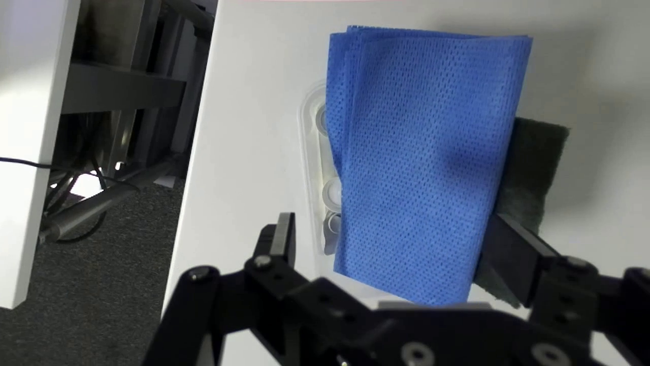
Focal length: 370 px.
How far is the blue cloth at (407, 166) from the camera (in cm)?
26.6
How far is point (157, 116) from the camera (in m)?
0.99
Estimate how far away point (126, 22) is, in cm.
80.3
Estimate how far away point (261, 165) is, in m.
0.32
